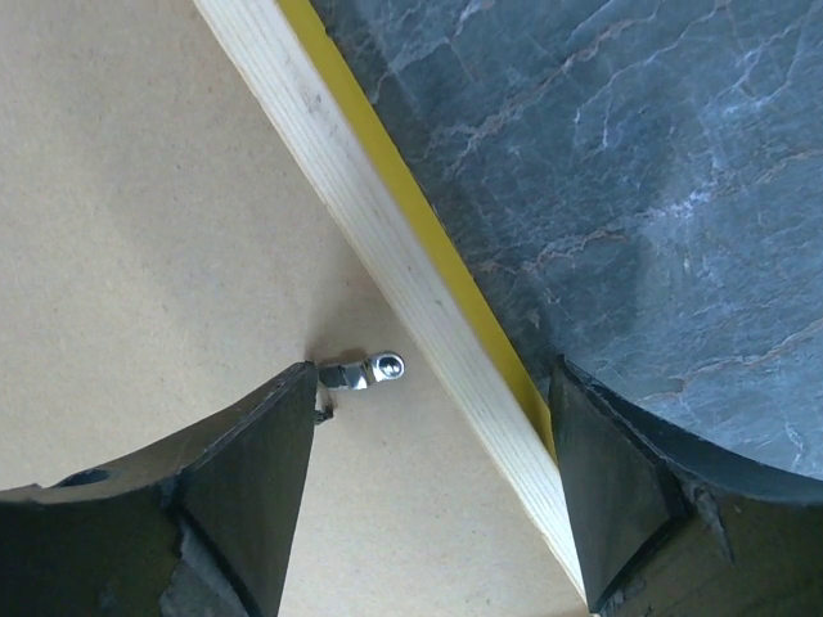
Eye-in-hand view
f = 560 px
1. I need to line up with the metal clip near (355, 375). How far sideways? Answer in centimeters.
My estimate is 2.1 cm to the left.
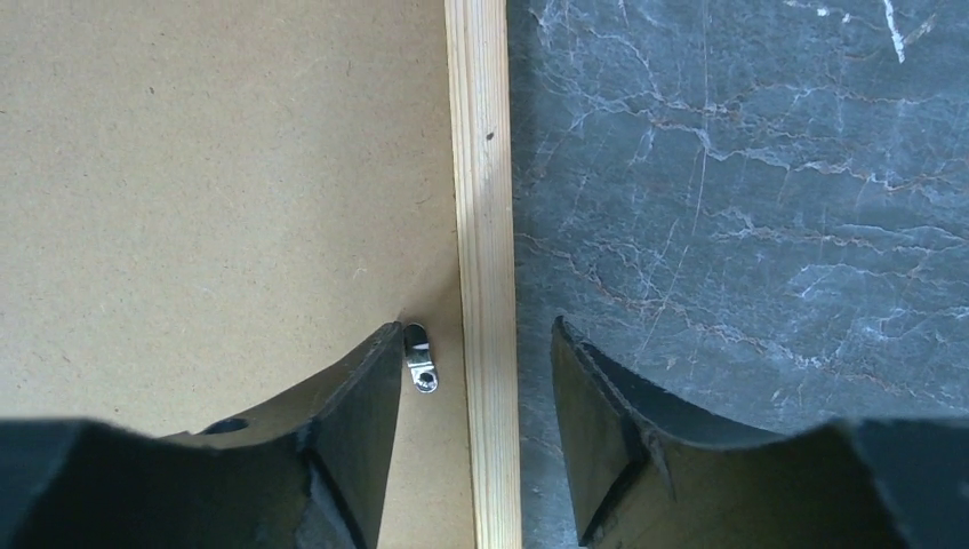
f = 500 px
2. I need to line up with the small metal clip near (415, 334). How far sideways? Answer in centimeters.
My estimate is 1.9 cm to the left.
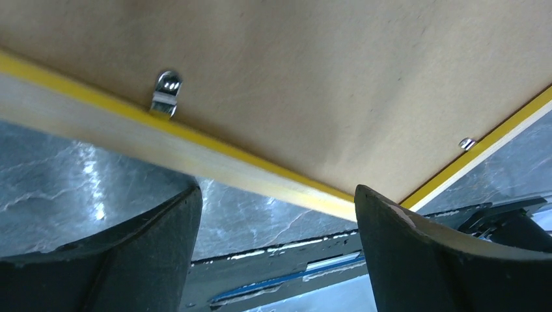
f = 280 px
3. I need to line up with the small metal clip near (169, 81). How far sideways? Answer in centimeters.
My estimate is 3.9 cm to the left.
